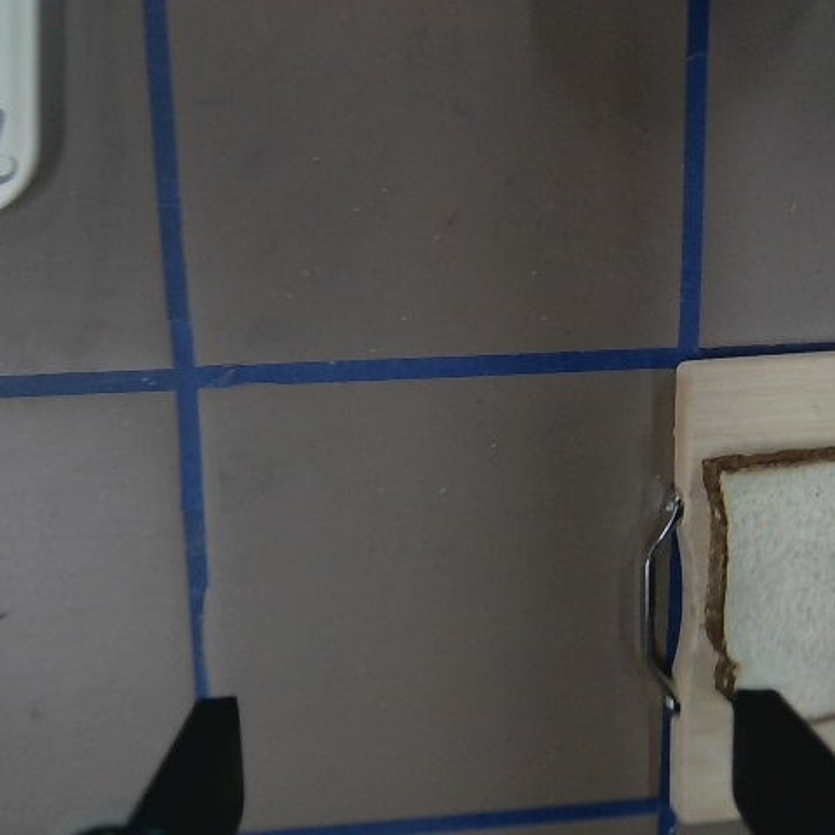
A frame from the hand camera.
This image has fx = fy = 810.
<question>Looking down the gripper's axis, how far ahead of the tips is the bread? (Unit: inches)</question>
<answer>About 8.6 inches</answer>
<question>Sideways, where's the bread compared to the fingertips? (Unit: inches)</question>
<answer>Right 6.8 inches</answer>
